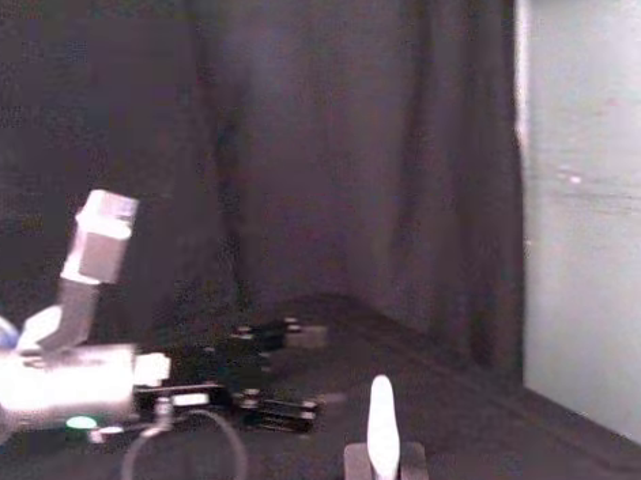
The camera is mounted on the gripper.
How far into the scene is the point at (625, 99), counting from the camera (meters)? 0.713
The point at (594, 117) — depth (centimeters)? 76.1
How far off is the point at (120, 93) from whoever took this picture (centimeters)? 75.0
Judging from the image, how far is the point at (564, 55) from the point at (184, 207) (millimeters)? 611
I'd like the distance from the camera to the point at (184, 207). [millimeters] 817
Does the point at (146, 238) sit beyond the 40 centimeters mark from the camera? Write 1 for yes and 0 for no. 1
